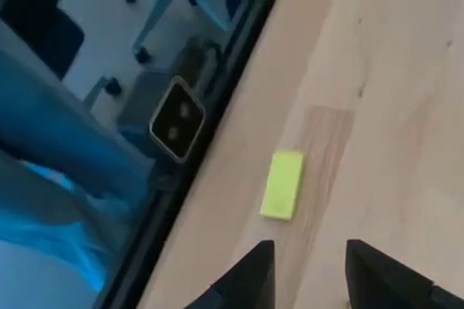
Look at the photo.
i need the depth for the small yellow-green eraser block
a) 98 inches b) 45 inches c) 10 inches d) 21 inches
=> c)
